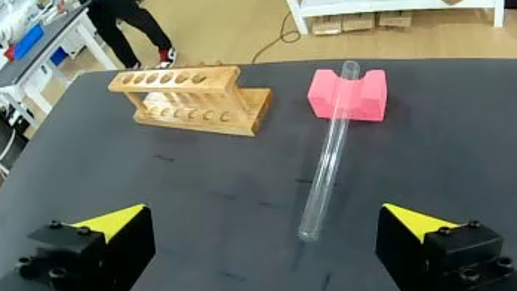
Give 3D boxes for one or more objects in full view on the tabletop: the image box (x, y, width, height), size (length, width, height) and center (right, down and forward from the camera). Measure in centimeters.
pink foam block: [308, 70, 79, 52], [8.2, 4.1, 4.1], [10.4, -5.2, 33.4] cm

